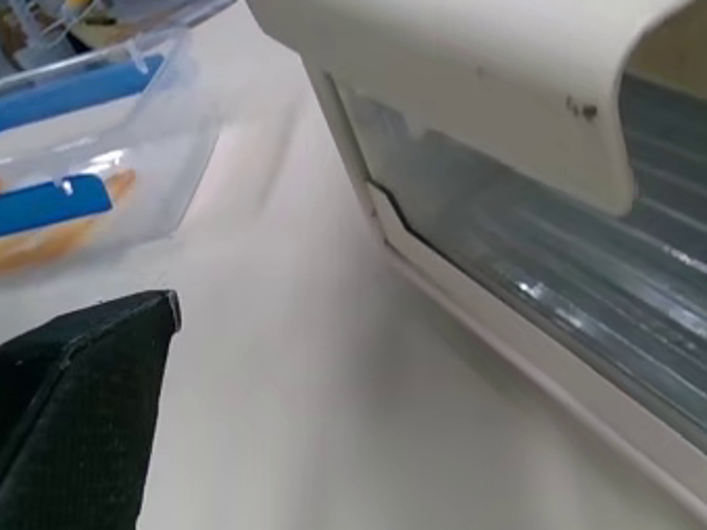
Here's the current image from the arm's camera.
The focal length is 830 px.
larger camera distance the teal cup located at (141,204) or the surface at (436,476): Not in the image.
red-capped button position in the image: Not in the image.
food container (x, y): (21,176)
